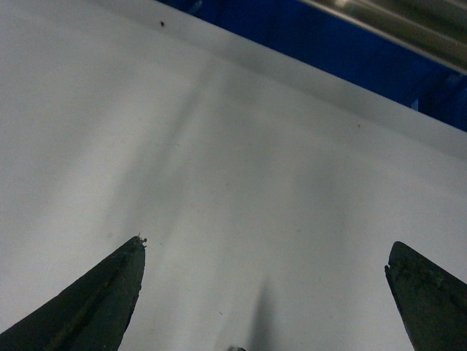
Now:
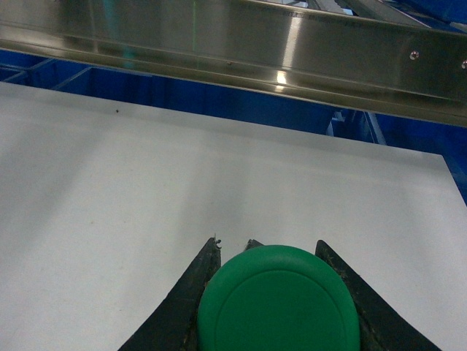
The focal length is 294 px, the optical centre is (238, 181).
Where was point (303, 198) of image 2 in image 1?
[431, 236]
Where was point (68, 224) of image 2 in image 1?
[63, 226]
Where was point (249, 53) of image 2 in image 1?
out of view
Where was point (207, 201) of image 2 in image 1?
[288, 218]
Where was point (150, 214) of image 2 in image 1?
[197, 229]
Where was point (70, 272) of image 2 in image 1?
hidden
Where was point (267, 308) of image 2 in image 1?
moved
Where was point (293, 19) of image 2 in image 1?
out of view
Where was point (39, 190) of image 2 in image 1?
[18, 150]
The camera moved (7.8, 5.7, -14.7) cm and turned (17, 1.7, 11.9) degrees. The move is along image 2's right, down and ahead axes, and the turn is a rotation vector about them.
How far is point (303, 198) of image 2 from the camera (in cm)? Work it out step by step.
Match in image 1: (431, 236)
Lens distortion: small
Corrected for the turn = (431, 236) rotated by (-17, -1.7, -11.9) degrees = (451, 286)
Disparity in x = 451 − 303 = 148 px
Pixels from centre = 451 − 238 = 213 px
Depth = (focal length × move right − pixels from centre × move ahead) / disparity = (294 × 7.8 − 213 × (-14.7)) / 148 = (2293.2 − (-3131.1)) / 148 = 5424.3 / 148 = 36.7 cm
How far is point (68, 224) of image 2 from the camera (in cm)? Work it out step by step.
Match in image 1: (63, 226)
Lens distortion: small
Corrected for the turn = (63, 226) rotated by (-17, -1.7, -11.9) degrees = (54, 367)
Disparity in y = 367 − 224 = 143 px
Pixels from centre = 367 − 181 = 186 px
Depth = (focal length × move down − pixels from centre × move ahead) / disparity = (294 × 5.7 − 186 × (-14.7)) / 143 = (1675.8 − (-2734.2)) / 143 = 4410 / 143 = 30.8 cm
